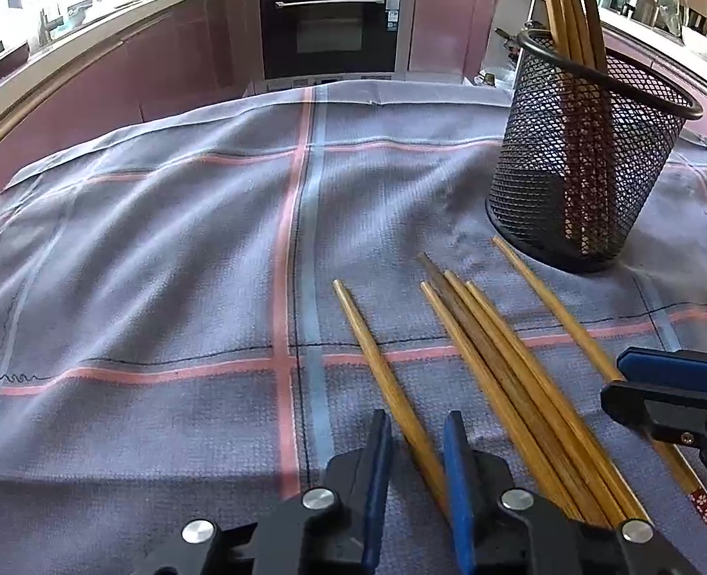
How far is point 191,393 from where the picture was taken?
13.2 centimetres

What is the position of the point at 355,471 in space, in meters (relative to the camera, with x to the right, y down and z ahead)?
(0.000, 0.044, 0.089)

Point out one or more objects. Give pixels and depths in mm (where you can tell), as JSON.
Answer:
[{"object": "oven", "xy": [331, 18], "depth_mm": 1812}, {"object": "black mesh holder", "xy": [585, 166]}, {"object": "checked cloth", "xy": [154, 269], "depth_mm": 170}]

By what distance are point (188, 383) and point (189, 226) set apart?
0.287 ft

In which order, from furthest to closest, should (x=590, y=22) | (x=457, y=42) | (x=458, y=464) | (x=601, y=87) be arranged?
(x=457, y=42), (x=590, y=22), (x=601, y=87), (x=458, y=464)

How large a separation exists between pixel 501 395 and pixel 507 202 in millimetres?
98

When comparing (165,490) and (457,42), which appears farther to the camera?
(457,42)

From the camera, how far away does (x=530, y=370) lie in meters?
0.135

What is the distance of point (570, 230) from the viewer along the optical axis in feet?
0.525

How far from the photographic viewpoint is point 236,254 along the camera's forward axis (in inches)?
6.91

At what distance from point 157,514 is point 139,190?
0.183 m

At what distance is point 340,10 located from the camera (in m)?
1.776

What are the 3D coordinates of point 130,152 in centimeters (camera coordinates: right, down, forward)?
(-16.8, -10.2, 24.7)

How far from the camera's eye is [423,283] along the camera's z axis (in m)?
0.164

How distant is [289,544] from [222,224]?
158 millimetres

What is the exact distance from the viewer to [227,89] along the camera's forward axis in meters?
1.688

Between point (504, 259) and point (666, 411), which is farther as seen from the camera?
point (504, 259)

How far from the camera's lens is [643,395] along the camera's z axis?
0.104 metres
